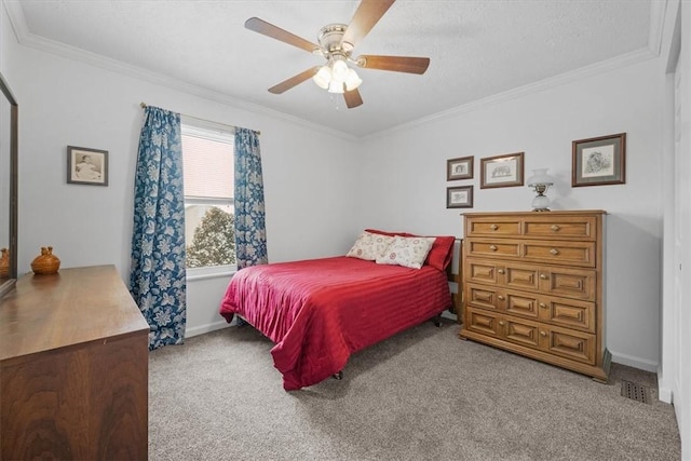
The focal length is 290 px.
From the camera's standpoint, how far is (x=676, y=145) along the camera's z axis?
5.96 feet

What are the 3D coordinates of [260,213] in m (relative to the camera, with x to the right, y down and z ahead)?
(-0.97, -0.20, 3.30)

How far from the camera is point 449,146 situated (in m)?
3.48

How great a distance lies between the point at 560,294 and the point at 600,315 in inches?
10.3

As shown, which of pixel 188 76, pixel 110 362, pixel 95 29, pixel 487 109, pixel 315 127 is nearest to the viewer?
pixel 110 362

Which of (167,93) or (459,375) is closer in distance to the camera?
(459,375)

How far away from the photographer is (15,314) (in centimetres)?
102

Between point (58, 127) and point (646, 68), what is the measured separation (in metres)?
4.63

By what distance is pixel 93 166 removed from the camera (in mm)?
2389

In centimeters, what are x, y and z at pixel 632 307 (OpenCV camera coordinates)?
(232, 62, 233)

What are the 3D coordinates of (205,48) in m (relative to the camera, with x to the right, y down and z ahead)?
(-1.08, -1.41, 2.23)

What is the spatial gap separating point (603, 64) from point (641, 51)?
0.23m

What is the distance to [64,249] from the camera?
2283 mm

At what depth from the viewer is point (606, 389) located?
1.97 m

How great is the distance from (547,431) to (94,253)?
3.45 meters

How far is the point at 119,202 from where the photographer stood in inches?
99.6

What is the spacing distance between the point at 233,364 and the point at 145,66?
267 centimetres

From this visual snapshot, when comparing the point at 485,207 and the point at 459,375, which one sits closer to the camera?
the point at 459,375

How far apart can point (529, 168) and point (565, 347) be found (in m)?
1.64

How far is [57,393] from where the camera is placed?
739mm

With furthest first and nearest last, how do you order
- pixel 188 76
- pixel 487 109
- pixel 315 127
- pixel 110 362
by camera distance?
1. pixel 315 127
2. pixel 487 109
3. pixel 188 76
4. pixel 110 362

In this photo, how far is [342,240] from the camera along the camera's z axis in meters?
4.39
